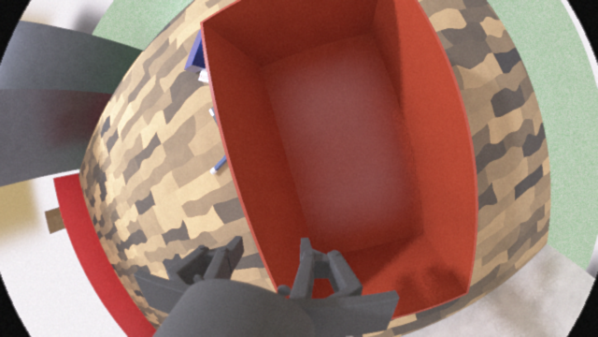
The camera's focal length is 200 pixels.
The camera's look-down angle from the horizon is 75 degrees.
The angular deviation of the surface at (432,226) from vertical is 0 degrees.
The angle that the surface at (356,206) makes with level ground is 0 degrees.
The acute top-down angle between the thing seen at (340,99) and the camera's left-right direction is 73 degrees.
